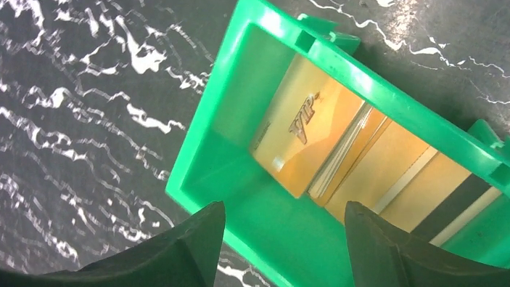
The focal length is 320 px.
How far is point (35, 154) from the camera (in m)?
0.381
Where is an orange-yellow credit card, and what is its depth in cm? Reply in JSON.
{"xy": [314, 107], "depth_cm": 19.6}
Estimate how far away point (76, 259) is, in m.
0.420
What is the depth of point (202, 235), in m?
0.109
